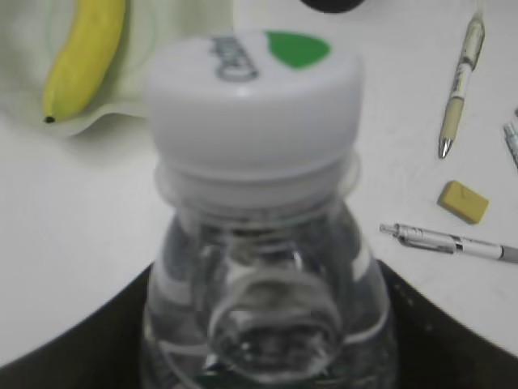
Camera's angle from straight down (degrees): 12
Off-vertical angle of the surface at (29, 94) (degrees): 39
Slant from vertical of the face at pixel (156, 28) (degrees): 88
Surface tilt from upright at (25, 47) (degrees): 63
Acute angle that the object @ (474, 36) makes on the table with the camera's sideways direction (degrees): 70
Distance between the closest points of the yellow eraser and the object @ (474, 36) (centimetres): 2.3
